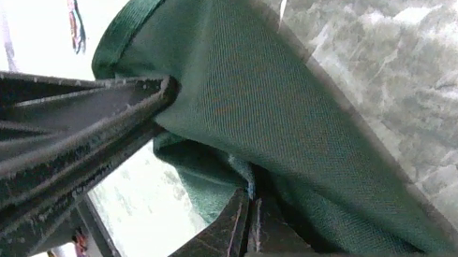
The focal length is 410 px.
Q: The soft dark green cloth napkin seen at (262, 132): nearer than 20 millimetres to the end effector's fingertips? Answer yes or no.
A: No
